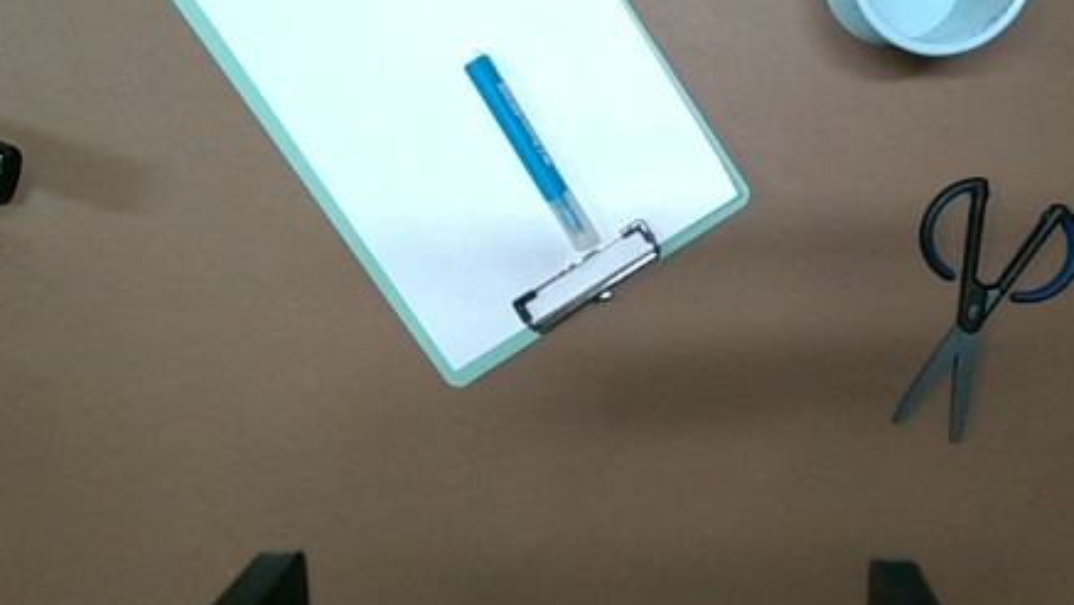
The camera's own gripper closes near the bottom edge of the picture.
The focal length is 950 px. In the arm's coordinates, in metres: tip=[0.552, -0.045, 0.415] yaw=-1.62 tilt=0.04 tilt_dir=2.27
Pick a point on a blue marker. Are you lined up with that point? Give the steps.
Blue marker: pixel (514, 124)
Spot straight below the gripper: (656, 238)
Offset right in the picture ≈ -0.081 m
Offset up in the picture ≈ 0.070 m
Picture right, in the arm's axes = (cos(yaw), sin(yaw)) = (cos(-1.62), sin(-1.62)) = (-0.049, -0.999)
Picture up, in the arm's axes = (-sin(yaw), cos(yaw)) = (0.999, -0.049)
Move = offset right · picture right + offset up · picture up = -0.081 · (-0.049, -0.999) + 0.070 · (0.999, -0.049) = (0.074, 0.077) m
Target = tip + move = (0.552, -0.045) + (0.074, 0.077) = (0.626, 0.032) m
Distance to move = √(0.074² + 0.077²) = 0.107 m
Lined up (within 0.02 m)? 0.107 ≥ 0.02, so no
